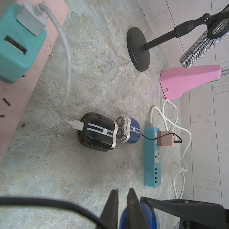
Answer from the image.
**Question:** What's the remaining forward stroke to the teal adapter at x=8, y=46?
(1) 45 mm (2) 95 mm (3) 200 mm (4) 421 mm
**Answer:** 1

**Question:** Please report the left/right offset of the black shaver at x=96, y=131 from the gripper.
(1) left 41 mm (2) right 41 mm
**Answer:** 1

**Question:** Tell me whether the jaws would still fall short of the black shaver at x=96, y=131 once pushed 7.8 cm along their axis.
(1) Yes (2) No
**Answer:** 1

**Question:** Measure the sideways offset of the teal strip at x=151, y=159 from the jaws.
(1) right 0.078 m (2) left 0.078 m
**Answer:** 1

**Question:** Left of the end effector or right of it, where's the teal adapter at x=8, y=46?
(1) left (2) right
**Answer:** 1

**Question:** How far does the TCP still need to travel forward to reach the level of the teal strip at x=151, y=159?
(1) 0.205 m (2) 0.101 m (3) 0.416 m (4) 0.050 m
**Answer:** 1

